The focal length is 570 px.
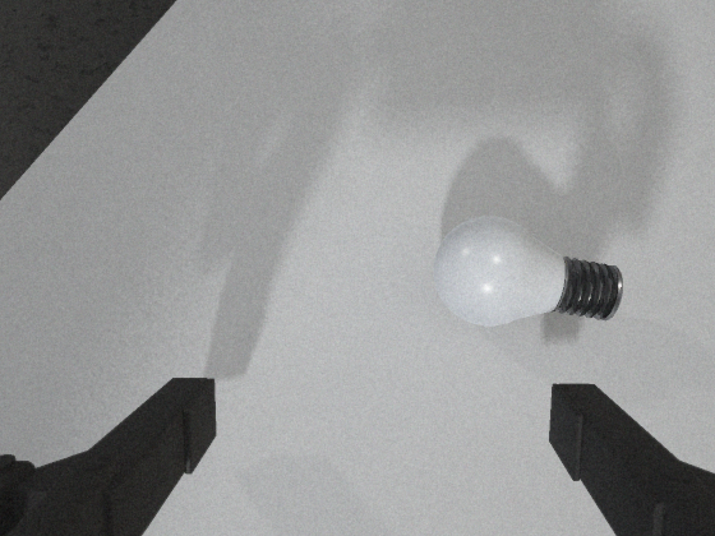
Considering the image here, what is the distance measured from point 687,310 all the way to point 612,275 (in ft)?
0.141

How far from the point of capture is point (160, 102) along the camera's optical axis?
202 millimetres

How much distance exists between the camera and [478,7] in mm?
231

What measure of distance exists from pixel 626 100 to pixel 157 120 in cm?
17.5

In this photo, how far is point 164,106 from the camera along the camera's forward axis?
0.660 feet

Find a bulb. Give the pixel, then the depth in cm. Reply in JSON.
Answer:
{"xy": [517, 276], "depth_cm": 15.0}

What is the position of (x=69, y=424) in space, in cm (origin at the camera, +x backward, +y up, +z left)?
(-15.8, -4.2, 7.8)

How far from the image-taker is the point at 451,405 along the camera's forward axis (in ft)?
0.542

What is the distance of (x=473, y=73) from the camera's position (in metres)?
0.216

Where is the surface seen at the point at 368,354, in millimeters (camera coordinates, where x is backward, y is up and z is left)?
(-170, -26, -3)

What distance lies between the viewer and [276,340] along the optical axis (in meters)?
0.170

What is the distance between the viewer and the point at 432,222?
18.9 cm

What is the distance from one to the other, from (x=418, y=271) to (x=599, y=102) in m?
0.103

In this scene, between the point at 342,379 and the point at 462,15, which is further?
the point at 462,15

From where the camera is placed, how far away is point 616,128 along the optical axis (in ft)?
0.687

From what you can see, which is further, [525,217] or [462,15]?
[462,15]

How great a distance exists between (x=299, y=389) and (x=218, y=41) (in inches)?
5.33

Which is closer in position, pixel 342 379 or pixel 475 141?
pixel 342 379
